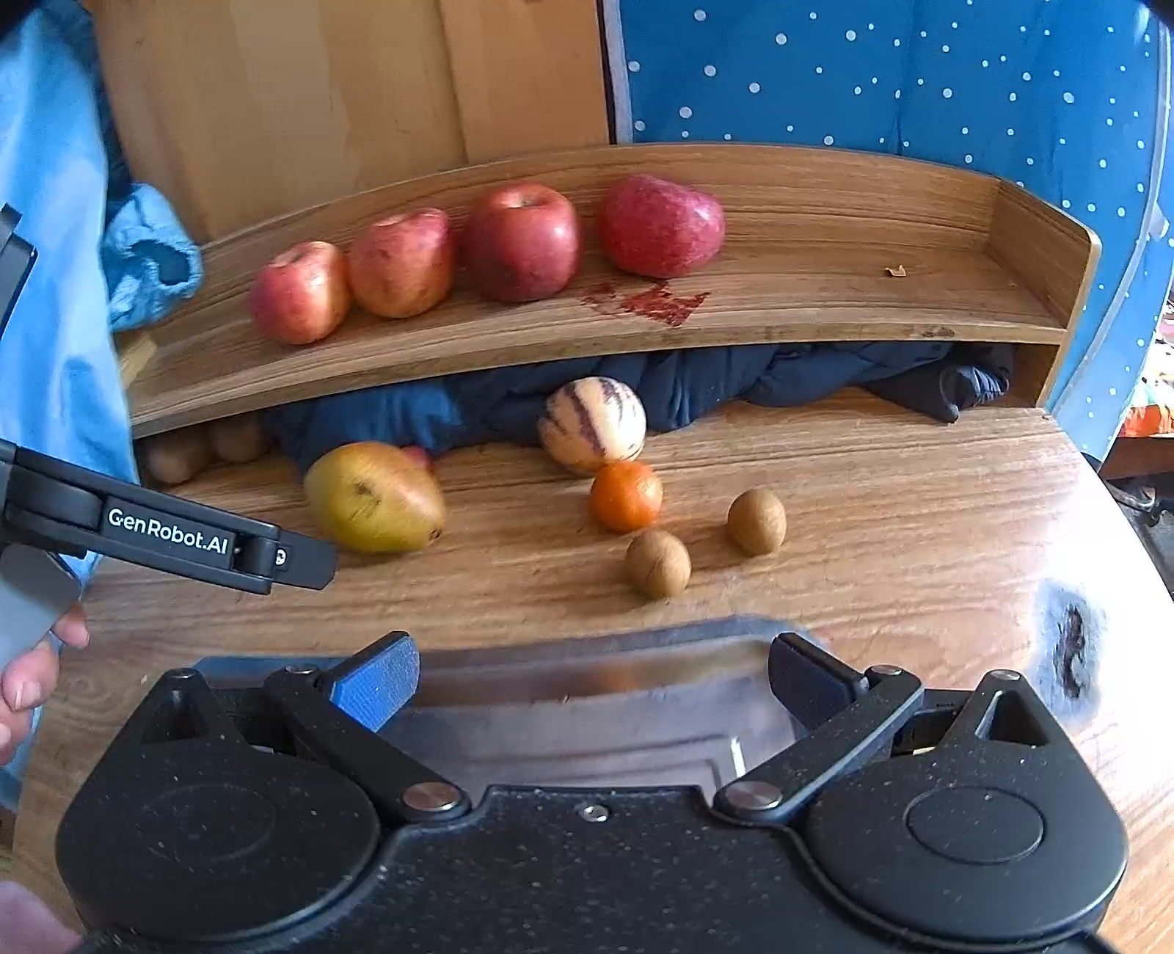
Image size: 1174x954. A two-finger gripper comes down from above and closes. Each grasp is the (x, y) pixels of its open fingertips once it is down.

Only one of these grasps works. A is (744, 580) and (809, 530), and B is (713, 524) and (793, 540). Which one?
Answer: B

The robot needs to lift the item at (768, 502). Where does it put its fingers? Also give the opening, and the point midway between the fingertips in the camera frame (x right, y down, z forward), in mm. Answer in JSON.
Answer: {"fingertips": [[719, 490], [798, 579]], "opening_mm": 61, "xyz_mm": [74, 12, 242]}

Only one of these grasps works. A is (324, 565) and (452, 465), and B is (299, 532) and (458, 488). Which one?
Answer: A

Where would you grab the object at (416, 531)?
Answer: [[344, 576], [427, 451]]

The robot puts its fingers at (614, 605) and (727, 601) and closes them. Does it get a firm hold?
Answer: No

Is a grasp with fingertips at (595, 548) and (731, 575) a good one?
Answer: Yes

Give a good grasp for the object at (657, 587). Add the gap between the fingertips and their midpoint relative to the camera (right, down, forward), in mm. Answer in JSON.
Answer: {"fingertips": [[604, 575], [714, 575]], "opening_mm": 47, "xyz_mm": [28, 30, 232]}

